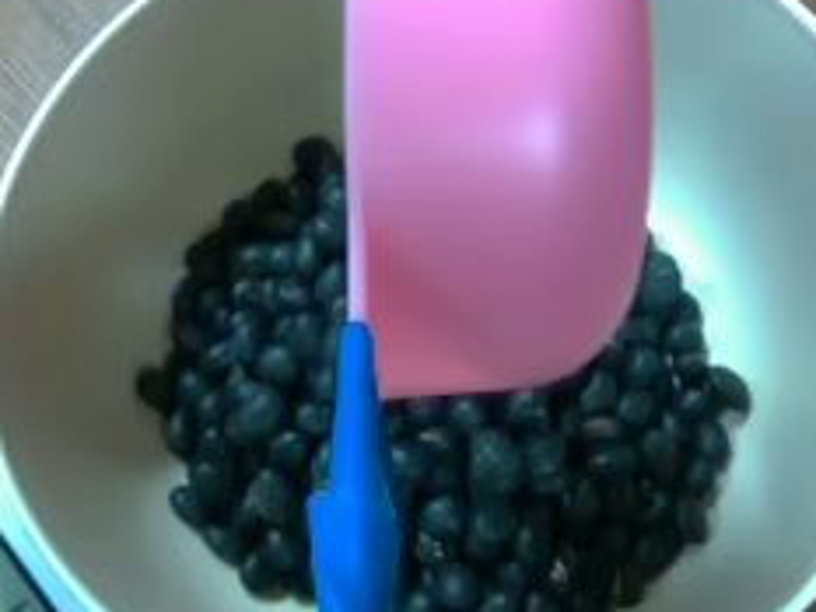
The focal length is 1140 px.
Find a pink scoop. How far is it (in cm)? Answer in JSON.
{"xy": [499, 5], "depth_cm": 12.2}
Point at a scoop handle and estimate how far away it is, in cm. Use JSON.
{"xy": [348, 512], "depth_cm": 9.0}
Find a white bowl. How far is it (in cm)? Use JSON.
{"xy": [176, 110], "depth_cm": 24.4}
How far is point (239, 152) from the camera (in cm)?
26.2
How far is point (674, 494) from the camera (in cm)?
23.3
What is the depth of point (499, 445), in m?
0.225
